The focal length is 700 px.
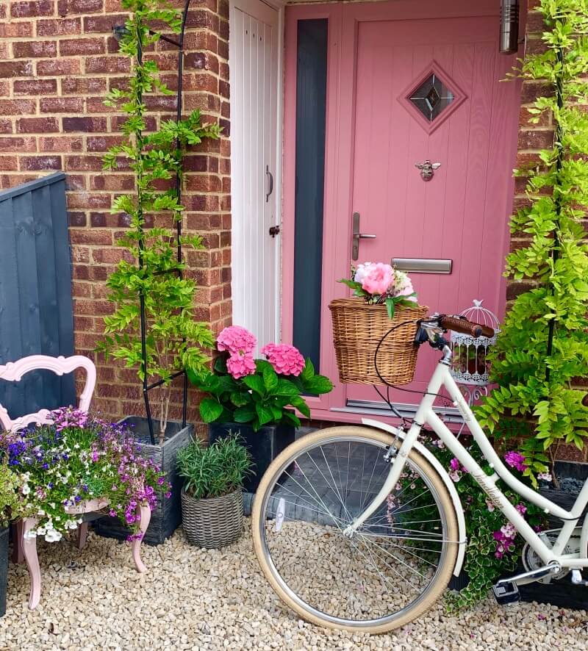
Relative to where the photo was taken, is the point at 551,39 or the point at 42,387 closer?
the point at 551,39

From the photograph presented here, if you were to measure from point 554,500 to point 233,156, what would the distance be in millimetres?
2096

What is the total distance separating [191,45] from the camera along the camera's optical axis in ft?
10.3

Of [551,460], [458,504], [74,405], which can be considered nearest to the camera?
[458,504]

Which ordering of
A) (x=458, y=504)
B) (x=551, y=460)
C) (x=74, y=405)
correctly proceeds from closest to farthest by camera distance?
(x=458, y=504), (x=551, y=460), (x=74, y=405)

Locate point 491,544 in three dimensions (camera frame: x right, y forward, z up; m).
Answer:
(0.73, 2.61, -0.81)

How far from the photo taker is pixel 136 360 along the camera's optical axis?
3076 mm

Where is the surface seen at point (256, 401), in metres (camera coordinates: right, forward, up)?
(-0.17, 3.30, -0.36)

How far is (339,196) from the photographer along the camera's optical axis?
393 centimetres

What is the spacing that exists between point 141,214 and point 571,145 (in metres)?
1.75

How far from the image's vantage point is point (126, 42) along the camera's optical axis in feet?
9.50

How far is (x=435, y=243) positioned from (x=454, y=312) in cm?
39

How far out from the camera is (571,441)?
276 centimetres

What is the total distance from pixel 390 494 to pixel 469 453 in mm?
514

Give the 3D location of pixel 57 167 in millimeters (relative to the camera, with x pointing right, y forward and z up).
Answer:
(-1160, 3449, 777)

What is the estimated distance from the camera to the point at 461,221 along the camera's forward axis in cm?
377

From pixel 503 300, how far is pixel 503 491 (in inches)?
45.5

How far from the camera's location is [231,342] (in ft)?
10.8

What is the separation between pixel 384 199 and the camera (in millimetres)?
3885

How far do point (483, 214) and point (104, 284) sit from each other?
1.99 meters

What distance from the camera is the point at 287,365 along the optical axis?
11.0ft

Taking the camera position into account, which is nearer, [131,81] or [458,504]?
[458,504]
